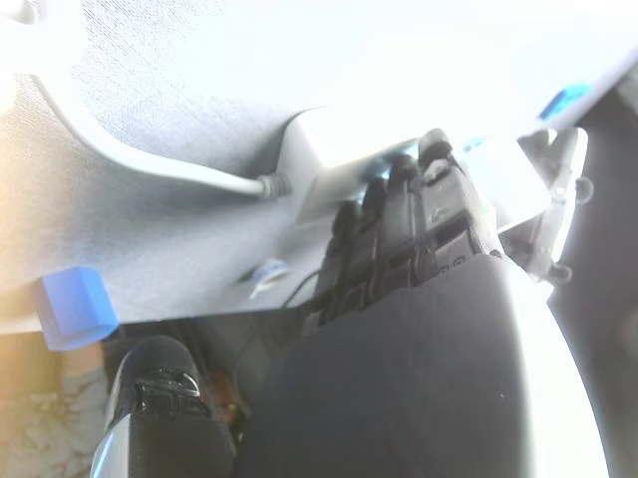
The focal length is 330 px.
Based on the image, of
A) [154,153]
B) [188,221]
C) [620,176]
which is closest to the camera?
[154,153]

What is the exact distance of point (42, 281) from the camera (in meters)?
0.16

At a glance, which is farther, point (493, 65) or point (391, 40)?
point (493, 65)

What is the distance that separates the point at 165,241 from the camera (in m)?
0.20

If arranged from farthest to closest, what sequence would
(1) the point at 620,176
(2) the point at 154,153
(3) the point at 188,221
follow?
(1) the point at 620,176, (3) the point at 188,221, (2) the point at 154,153

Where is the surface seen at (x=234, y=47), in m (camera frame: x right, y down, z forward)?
(-0.035, -0.069, 0.108)

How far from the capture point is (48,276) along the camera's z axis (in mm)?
164

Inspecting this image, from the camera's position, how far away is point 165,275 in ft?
0.79

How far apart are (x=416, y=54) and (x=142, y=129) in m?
0.13

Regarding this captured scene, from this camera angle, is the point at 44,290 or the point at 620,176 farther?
the point at 620,176

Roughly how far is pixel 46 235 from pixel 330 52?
0.14 metres

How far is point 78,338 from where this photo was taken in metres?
0.17

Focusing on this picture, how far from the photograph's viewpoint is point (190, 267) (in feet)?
0.83

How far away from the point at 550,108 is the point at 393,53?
0.33 meters

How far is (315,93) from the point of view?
0.490 feet

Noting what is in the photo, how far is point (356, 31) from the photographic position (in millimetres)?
130

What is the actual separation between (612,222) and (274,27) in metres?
0.70

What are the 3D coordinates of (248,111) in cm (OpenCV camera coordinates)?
(-3.9, -6.0, 13.8)

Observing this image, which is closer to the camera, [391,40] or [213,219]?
[391,40]

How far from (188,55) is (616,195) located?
2.348 feet

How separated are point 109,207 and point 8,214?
3.4cm

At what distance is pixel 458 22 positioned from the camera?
15.9 cm

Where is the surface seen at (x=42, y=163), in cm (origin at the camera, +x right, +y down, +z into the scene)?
(-10.0, -3.0, 10.7)
